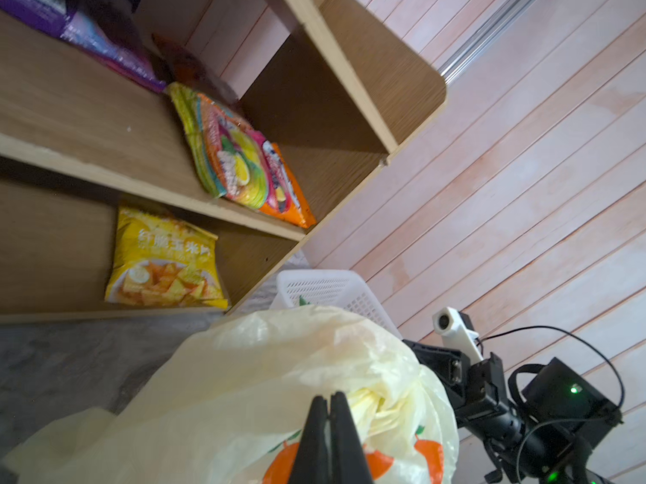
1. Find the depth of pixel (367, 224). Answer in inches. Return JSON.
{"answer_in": 31.4}
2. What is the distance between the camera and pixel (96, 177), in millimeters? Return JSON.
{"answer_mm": 180}
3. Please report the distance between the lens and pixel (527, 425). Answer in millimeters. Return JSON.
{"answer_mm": 318}
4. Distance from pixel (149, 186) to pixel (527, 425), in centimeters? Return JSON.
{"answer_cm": 43.7}
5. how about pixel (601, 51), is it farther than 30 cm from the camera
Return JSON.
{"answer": true}
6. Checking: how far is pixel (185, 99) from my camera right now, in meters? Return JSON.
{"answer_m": 0.284}
